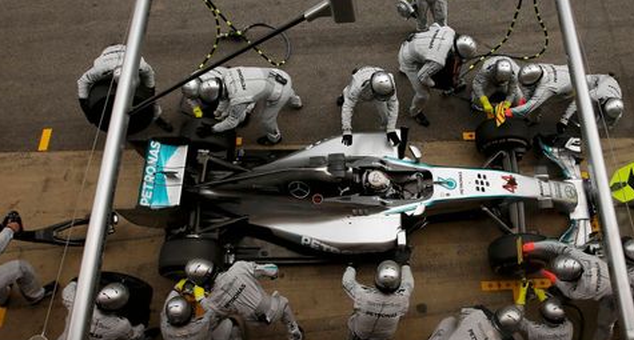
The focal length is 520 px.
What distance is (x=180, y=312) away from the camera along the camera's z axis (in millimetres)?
4243

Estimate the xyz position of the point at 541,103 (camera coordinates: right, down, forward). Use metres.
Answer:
(2.52, -0.75, 5.91)

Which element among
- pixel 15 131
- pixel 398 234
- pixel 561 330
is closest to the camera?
pixel 561 330

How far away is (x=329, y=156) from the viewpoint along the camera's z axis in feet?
17.5

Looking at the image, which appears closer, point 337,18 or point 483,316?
point 337,18

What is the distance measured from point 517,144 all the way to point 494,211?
2.59ft

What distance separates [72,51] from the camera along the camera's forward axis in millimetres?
7445

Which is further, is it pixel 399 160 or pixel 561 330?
pixel 399 160

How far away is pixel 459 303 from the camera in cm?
568

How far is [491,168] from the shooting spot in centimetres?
603

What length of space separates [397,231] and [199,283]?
2023 millimetres

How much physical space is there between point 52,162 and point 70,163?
0.73ft

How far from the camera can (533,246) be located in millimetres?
5053

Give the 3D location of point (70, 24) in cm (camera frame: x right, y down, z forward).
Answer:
(-371, -218, 768)

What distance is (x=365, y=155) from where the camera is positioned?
19.0 feet

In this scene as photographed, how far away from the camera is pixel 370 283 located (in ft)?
18.7

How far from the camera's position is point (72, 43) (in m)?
7.52

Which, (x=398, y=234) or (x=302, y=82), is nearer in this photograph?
(x=398, y=234)

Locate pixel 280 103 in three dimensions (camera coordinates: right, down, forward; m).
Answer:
(-0.42, -0.78, 6.07)

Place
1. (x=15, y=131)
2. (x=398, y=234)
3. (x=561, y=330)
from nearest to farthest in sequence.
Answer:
(x=561, y=330) < (x=398, y=234) < (x=15, y=131)

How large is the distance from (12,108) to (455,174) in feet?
19.2

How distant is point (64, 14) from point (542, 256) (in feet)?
24.0

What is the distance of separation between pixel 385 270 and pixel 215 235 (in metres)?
1.93
